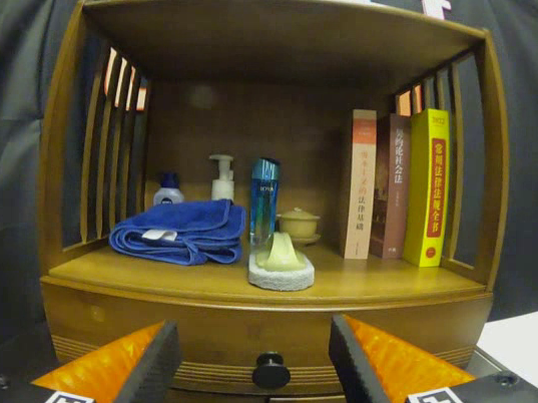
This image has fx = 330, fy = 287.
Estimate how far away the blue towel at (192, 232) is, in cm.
48.9
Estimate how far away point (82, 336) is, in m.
0.310
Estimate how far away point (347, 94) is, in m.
0.691
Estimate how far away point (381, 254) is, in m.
0.524
